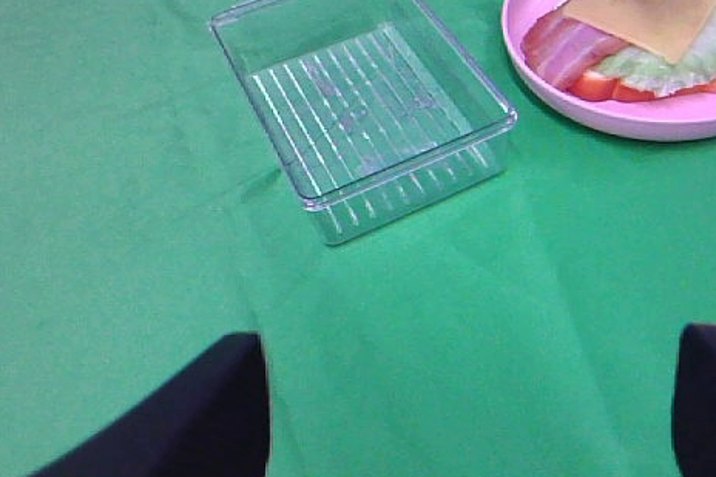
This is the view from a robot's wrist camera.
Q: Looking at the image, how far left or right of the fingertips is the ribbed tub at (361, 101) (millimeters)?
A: left: 66
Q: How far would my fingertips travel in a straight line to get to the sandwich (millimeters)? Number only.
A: 417
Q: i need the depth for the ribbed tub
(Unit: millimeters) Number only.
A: 518
